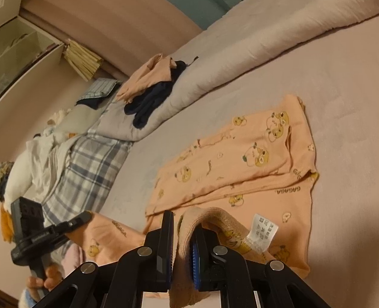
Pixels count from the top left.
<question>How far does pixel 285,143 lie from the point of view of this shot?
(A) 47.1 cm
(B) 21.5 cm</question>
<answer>(B)</answer>
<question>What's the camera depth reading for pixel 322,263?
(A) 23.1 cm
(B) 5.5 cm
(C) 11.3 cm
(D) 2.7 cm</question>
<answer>(C)</answer>
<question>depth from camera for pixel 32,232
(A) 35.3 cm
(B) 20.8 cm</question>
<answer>(B)</answer>
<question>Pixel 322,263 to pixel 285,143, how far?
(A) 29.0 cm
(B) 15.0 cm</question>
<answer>(B)</answer>
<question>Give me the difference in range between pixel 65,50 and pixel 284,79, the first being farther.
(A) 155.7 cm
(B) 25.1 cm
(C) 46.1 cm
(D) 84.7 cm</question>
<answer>(D)</answer>
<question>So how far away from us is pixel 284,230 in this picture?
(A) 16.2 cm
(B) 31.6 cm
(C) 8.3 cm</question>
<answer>(A)</answer>
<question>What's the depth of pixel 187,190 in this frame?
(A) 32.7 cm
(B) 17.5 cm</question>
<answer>(A)</answer>
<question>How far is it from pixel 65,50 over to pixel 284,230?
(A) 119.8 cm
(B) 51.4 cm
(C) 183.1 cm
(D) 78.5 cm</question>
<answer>(C)</answer>
